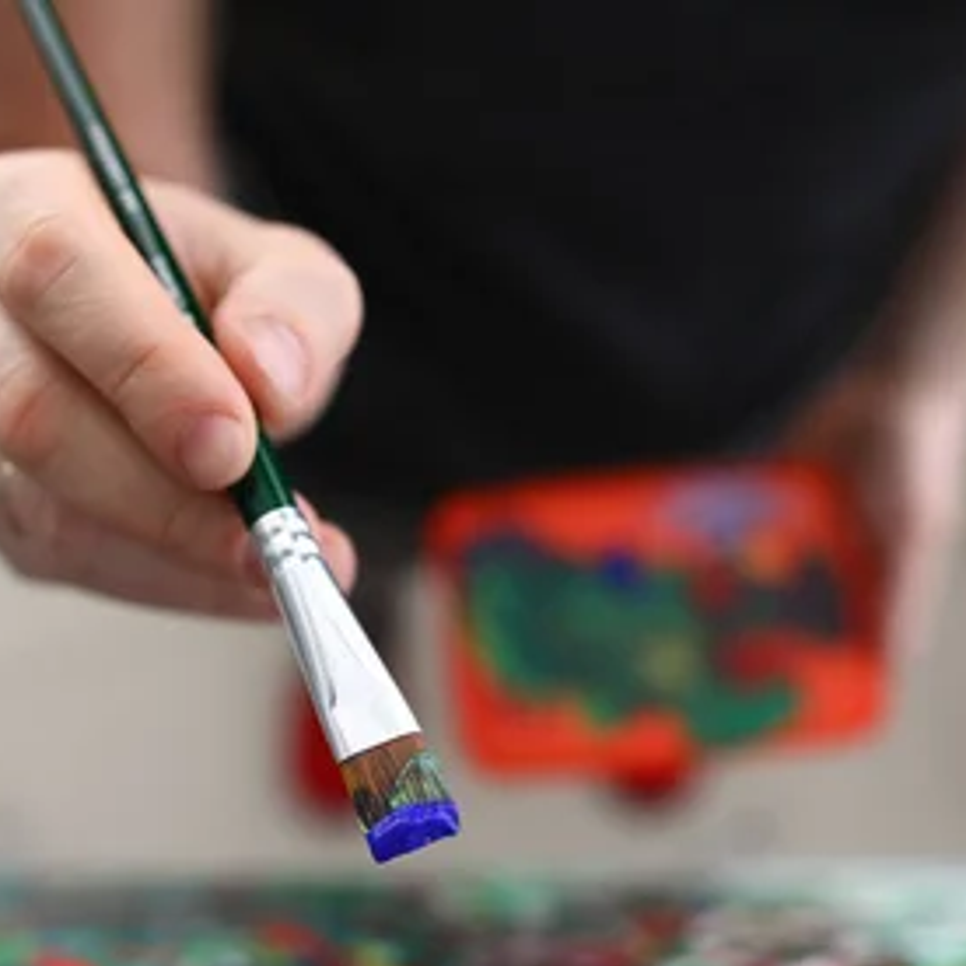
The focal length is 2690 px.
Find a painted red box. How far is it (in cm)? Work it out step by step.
Pixel: (659, 617)
Opposite edges: (449, 628), (876, 607)
Span in pixels = √((876 - 449)² + (628 - 607)²) = 428 px
True span ≈ 15.5 cm
Depth = focal length × true span / span in pixels = 2690 × 15.5 / 428 = 97.4 cm
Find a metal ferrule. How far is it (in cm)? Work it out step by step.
Pixel: (330, 642)
Opposite edges: (267, 512), (379, 743)
Span in pixels = √((379 - 267)² + (743 - 512)²) = 257 px
True span ≈ 4.4 cm
Depth = focal length × true span / span in pixels = 2690 × 4.4 / 257 = 46.1 cm
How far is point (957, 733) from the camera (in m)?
1.316
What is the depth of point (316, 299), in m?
0.496
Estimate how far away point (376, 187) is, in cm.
75.2
